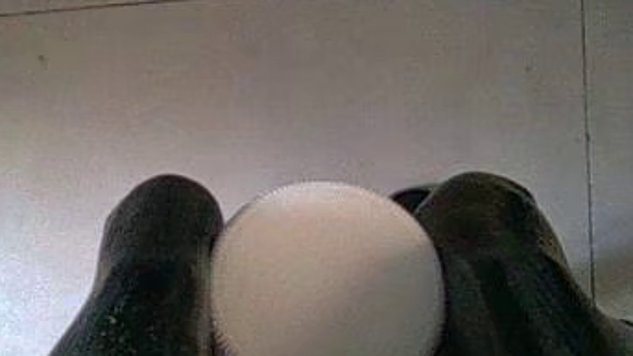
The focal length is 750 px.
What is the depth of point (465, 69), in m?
0.634
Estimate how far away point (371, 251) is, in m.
0.086
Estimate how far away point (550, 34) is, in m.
0.626
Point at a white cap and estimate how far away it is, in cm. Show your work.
Location: (327, 294)
Opposite edges: (213, 308), (443, 308)
Apparent span = 443 - 213 = 230 px
Physical span ≈ 2.6 cm
Depth = focal length × physical span / apparent span = 750 × 2.6 / 230 = 8.5 cm
